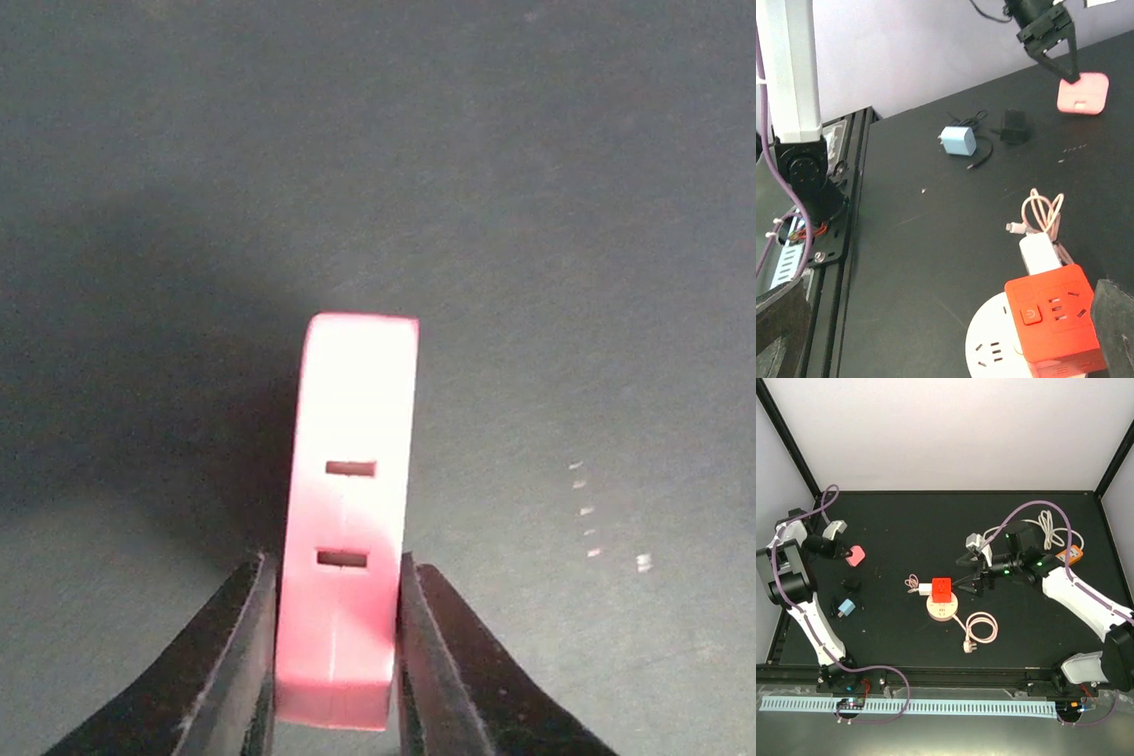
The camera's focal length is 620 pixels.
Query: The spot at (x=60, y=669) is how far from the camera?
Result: 12.0 cm
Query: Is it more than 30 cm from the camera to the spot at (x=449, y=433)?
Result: nope
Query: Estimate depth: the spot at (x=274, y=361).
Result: 13.8 cm
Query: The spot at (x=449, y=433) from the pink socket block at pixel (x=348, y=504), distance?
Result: 7.5 cm
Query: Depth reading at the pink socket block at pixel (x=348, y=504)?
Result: 8.7 cm
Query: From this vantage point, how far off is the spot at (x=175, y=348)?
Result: 12.9 cm
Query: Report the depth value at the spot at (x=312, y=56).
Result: 14.1 cm
